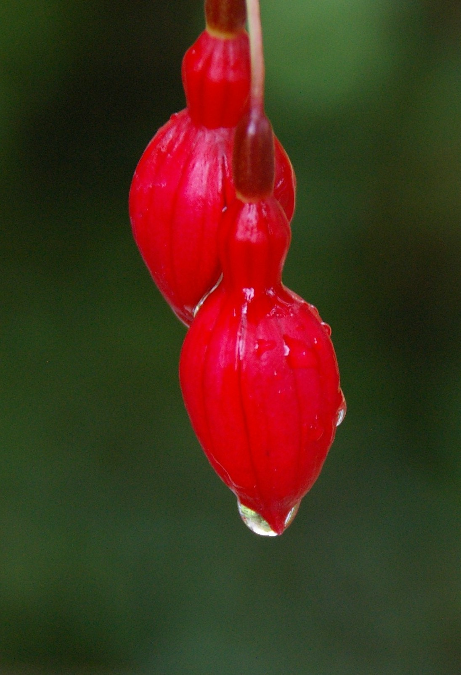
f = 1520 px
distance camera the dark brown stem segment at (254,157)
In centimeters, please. 10.8 centimeters
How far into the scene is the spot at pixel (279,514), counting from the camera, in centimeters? 11.6 centimeters
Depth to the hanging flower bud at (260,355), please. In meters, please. 0.108 meters
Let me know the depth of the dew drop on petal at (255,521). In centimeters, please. 11.8 centimeters
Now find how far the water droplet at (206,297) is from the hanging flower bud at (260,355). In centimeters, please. 0.9 centimeters
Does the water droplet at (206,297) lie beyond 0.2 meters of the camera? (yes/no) no
